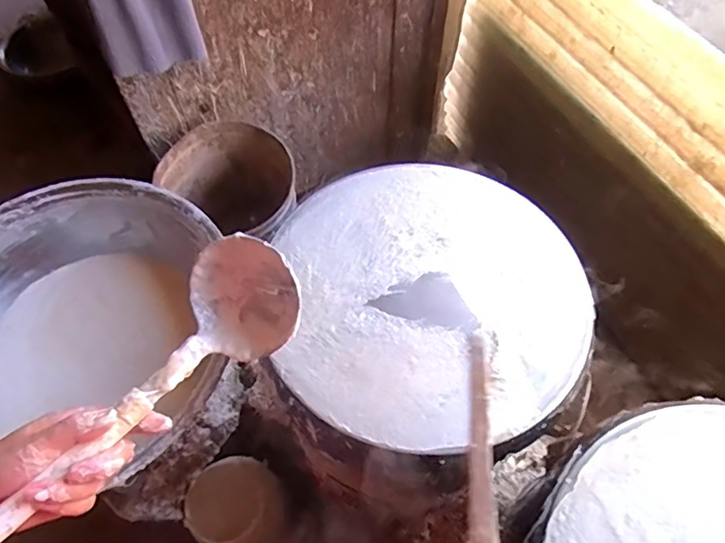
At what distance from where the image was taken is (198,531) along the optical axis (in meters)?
0.85

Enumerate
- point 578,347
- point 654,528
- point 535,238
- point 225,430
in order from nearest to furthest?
point 654,528, point 578,347, point 535,238, point 225,430

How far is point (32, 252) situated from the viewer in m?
0.98

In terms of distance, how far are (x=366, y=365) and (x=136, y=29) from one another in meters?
0.86

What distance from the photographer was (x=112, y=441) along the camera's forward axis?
0.38 meters

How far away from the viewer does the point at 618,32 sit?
1.12 metres

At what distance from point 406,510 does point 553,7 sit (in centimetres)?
111.3

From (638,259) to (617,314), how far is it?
0.15 meters

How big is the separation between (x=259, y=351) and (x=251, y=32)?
100.3cm

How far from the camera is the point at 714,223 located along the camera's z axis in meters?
1.08

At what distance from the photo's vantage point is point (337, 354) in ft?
1.94

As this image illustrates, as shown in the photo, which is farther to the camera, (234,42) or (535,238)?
(234,42)

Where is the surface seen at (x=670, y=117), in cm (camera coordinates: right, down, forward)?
(59.5, -29.8, 108.7)

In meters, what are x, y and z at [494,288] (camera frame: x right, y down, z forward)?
(0.151, 0.019, 0.635)

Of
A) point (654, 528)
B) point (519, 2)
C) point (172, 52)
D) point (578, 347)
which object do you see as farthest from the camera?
point (519, 2)

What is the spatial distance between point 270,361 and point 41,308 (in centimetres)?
61.8

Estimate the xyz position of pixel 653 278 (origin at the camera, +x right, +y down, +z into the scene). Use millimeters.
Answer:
(659, 16, 1274)

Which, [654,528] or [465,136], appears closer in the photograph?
[654,528]

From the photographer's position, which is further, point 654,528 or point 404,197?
point 404,197

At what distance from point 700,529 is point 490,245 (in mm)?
346

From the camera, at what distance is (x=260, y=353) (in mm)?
419

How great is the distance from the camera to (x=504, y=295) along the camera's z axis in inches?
24.82

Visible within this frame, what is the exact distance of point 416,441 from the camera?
54.5 cm
